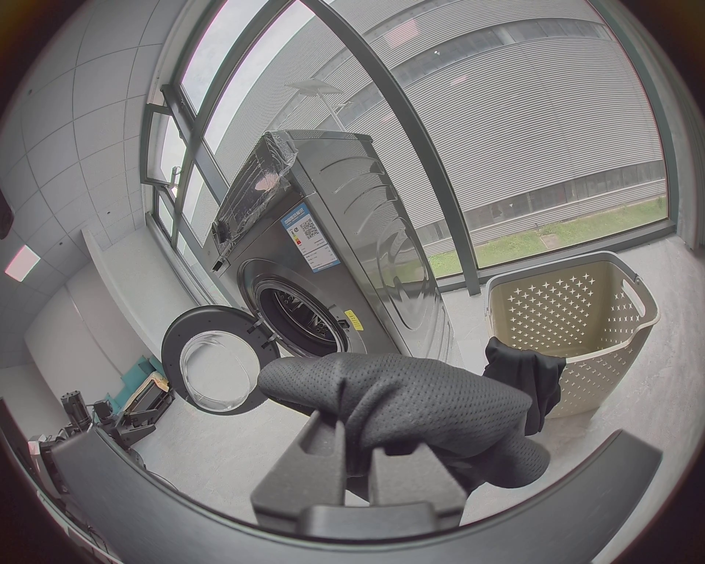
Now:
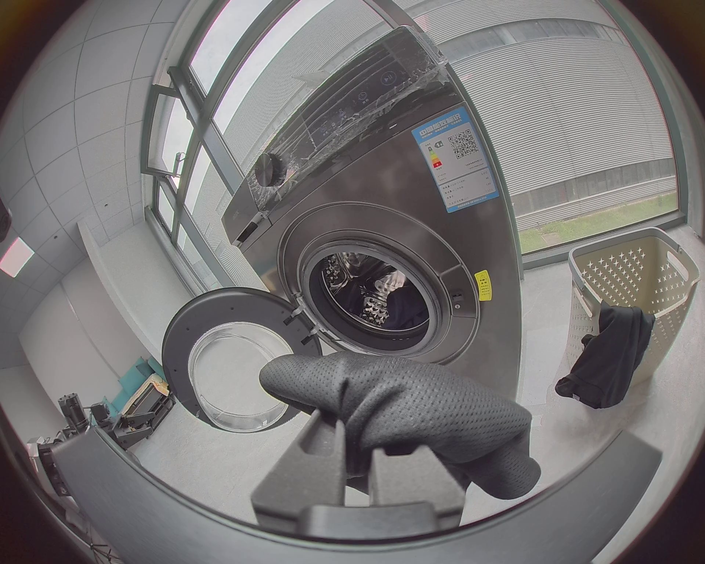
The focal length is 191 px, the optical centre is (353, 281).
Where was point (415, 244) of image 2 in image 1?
[309, 288]
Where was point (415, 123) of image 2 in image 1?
[281, 215]
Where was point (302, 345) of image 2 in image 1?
[262, 349]
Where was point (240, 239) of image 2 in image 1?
[214, 269]
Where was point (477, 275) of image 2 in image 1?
[347, 313]
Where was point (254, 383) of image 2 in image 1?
[227, 376]
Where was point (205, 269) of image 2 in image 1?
[202, 272]
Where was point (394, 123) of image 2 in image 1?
[270, 215]
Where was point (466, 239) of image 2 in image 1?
[331, 289]
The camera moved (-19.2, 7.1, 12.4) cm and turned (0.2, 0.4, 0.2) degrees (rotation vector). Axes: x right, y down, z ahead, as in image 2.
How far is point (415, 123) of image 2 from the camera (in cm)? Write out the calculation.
Match in image 1: (281, 215)
Lens distortion: too large to triangulate
Depth ≈ 17.0 cm
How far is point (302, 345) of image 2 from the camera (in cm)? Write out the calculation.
Match in image 1: (262, 349)
Lens distortion: too large to triangulate
Depth ≈ 50.0 cm
